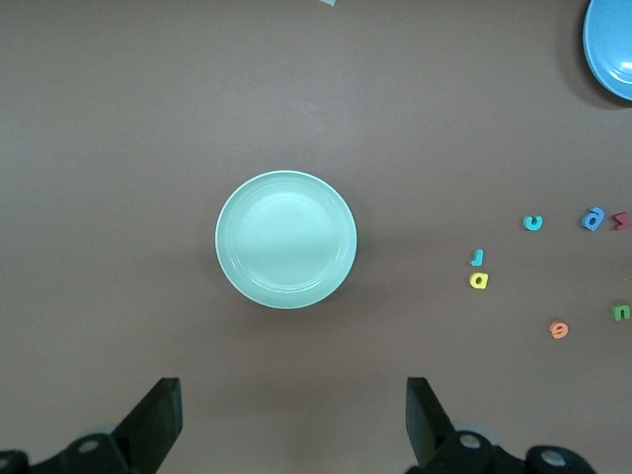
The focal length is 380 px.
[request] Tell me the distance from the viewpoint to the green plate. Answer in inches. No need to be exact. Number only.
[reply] 22
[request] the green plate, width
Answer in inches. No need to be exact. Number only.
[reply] 8
